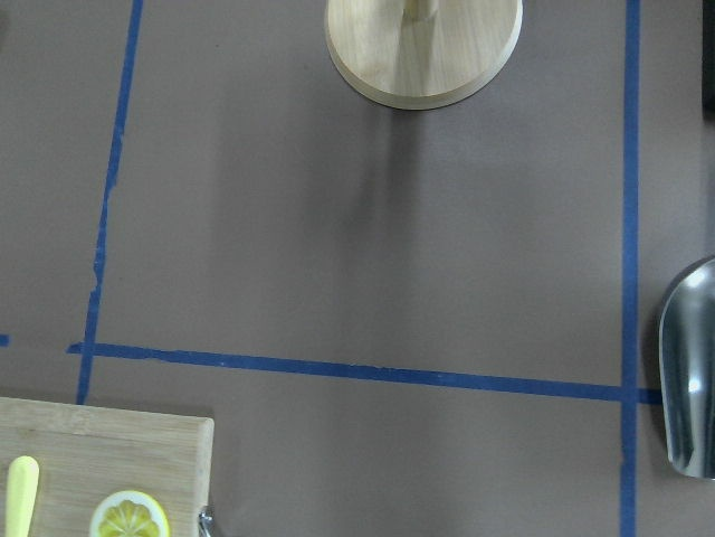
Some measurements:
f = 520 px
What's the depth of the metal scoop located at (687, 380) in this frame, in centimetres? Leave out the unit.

32.6

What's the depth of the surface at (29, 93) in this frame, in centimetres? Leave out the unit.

45.0

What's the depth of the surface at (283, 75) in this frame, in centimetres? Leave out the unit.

41.7

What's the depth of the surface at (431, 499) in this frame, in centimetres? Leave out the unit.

35.8

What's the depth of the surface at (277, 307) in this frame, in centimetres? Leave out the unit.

39.2

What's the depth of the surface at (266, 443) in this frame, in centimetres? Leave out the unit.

37.9

